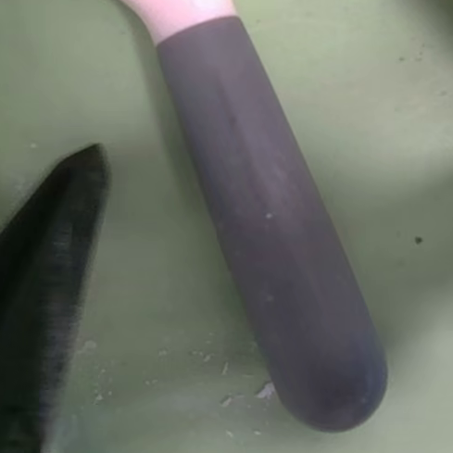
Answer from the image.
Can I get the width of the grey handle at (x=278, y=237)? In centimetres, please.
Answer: 2.2cm.
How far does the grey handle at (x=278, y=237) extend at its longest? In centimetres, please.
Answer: 8.5cm.
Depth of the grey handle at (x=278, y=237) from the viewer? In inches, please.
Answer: 4.5in.
